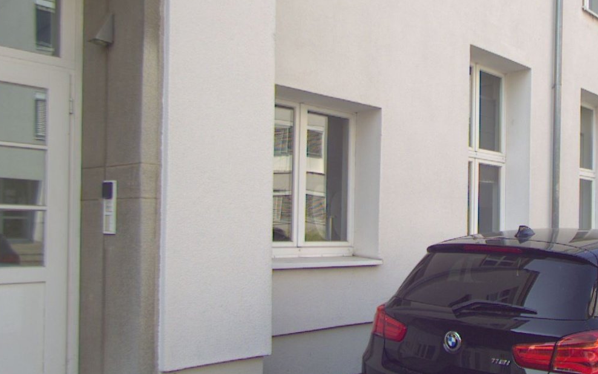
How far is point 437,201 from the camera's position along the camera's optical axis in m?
6.46

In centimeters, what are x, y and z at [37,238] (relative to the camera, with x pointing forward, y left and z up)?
(432, 168, -34)

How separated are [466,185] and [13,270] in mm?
5082

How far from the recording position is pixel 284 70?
525cm

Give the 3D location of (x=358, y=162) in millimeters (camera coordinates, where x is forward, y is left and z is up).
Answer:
(6064, -608, 240)

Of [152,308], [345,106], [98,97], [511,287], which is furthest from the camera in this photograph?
[345,106]

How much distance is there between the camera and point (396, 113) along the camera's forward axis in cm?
604

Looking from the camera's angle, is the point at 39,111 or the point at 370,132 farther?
the point at 370,132

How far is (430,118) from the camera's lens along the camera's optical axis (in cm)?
639

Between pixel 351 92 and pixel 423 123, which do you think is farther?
pixel 423 123

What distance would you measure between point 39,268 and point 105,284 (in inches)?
20.7

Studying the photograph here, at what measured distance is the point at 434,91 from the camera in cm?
642

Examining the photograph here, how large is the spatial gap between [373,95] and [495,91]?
2.89 meters

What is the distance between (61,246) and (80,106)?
3.02 ft

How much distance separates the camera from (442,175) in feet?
21.3

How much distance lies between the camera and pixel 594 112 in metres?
9.57

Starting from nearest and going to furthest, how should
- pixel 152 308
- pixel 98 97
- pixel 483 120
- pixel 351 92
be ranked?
pixel 152 308
pixel 98 97
pixel 351 92
pixel 483 120

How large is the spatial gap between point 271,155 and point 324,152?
10.8 feet

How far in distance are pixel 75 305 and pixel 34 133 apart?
1129 mm

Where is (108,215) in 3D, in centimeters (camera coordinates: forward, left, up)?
(407, 117, -18)

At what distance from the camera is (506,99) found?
26.0 ft

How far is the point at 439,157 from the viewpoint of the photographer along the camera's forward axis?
6519mm

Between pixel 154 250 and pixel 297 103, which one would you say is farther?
pixel 297 103
